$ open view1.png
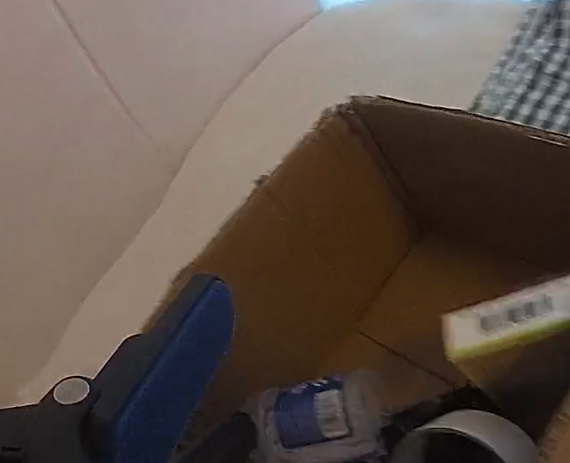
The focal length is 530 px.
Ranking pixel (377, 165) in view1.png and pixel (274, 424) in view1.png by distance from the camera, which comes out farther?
Pixel (377, 165) in view1.png.
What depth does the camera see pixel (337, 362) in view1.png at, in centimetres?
About 40.3 cm.
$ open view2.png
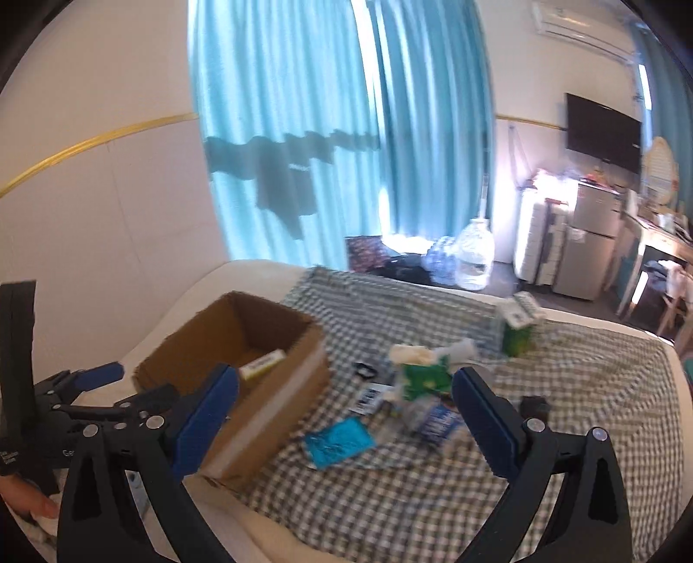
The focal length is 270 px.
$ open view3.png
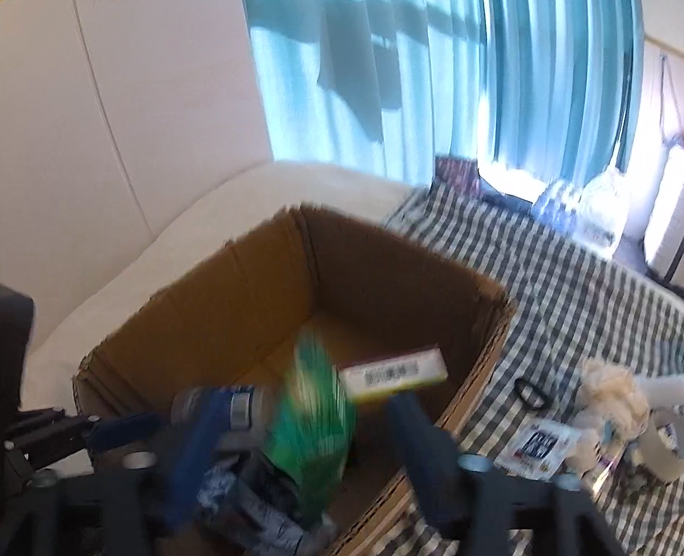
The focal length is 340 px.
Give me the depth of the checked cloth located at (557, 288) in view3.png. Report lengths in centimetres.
About 38.7 cm.
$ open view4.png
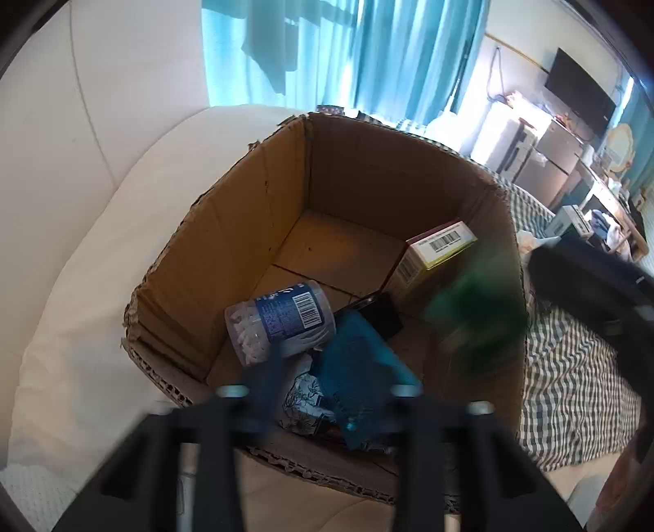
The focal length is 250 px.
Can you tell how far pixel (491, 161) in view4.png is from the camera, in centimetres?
About 129.6 cm.
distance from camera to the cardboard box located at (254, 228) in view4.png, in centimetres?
About 22.7 cm.
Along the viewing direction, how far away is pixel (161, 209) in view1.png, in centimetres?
About 68.5 cm.
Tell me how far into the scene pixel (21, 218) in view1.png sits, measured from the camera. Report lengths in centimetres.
About 60.6 cm.
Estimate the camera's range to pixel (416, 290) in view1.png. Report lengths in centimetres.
About 39.9 cm.
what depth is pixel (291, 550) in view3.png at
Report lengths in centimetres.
About 19.6 cm.
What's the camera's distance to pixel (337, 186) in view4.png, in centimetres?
About 29.2 cm.
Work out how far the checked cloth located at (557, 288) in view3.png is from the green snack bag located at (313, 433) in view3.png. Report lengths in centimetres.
About 37.3 cm.
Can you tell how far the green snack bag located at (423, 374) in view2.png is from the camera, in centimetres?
About 38.9 cm.
